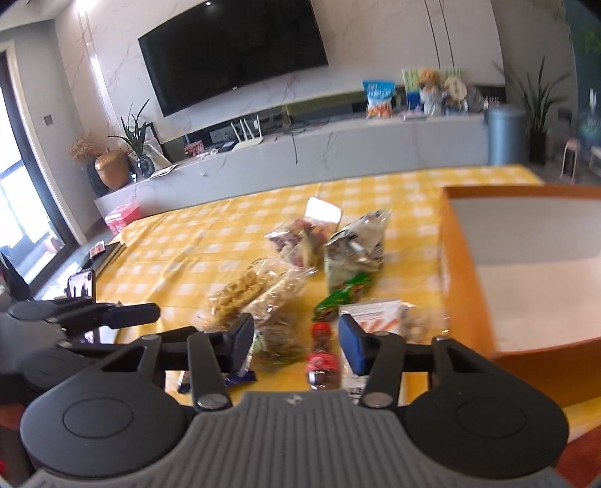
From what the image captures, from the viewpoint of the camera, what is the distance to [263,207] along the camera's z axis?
61.3 cm

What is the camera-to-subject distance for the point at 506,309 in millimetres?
252

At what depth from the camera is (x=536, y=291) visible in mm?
251

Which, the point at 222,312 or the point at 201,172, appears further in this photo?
the point at 201,172

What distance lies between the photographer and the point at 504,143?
111.0 centimetres

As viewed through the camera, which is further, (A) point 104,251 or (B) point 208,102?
(B) point 208,102

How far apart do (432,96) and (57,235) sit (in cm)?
328.6

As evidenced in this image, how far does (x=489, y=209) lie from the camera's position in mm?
266

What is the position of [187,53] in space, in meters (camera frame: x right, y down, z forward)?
(-0.714, -1.319, 1.408)

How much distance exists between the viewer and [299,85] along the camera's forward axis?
1565 millimetres

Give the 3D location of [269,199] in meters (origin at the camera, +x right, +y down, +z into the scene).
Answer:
(-0.062, -0.125, 0.641)

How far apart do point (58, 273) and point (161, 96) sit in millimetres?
1836

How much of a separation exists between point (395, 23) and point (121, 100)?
82.66 inches

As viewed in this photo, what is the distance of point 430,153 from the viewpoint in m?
1.430

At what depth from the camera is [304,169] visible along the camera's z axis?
5.447ft

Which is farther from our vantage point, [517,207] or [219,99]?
[219,99]

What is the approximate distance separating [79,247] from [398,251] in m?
2.876

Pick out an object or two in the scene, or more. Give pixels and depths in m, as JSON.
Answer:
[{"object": "grey bin", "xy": [505, 135], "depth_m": 1.078}, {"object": "white TV bench", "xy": [338, 149], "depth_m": 1.543}, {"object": "open orange box", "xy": [466, 293], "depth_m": 0.184}, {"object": "blue snack bag", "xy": [379, 98], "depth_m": 1.475}, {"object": "small red-capped bottle", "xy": [321, 360], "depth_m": 0.248}, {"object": "silver bag", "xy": [355, 247], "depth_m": 0.325}]
